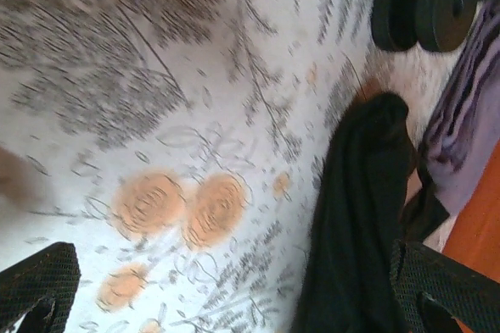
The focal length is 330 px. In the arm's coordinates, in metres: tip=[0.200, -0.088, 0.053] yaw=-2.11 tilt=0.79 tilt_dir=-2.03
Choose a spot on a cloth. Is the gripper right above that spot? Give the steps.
Cloth: pixel (461, 136)
Where the gripper would land: (137, 190)
Offset right in the image: about 0.393 m
Offset up in the image: about -0.082 m, ignoring height (the point only appears above the landing spot because of the viewpoint)
Image right, in the arm's axes = (cos(yaw), sin(yaw)) = (cos(-2.11), sin(-2.11)) = (-0.513, -0.858)
Image up, in the arm's axes = (-sin(yaw), cos(yaw)) = (0.858, -0.513)
Move = offset right * image right + offset up * image up = 0.393 * (-0.513, -0.858) + (-0.082) * (0.858, -0.513) = (-0.272, -0.295) m
Goal = tip + move = (0.200, -0.088) + (-0.272, -0.295) = (-0.072, -0.383) m
Length of the move = sqrt((-0.272)^2 + (-0.295)^2) = 0.401 m
Lined up (within 0.02 m)? 0.401 >= 0.02, so no
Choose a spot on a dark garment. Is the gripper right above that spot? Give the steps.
Dark garment: pixel (348, 308)
Where the gripper would land: (137, 190)
Offset right in the image: about 0.123 m
Offset up in the image: about -0.132 m
Image right, in the arm's axes = (cos(yaw), sin(yaw)) = (cos(-2.11), sin(-2.11)) = (-0.513, -0.858)
Image up, in the arm's axes = (-sin(yaw), cos(yaw)) = (0.858, -0.513)
Move = offset right * image right + offset up * image up = 0.123 * (-0.513, -0.858) + (-0.132) * (0.858, -0.513) = (-0.176, -0.038) m
Goal = tip + move = (0.200, -0.088) + (-0.176, -0.038) = (0.024, -0.126) m
Length of the move = sqrt((-0.176)^2 + (-0.038)^2) = 0.180 m
Lined up (within 0.02 m)? 0.180 >= 0.02, so no
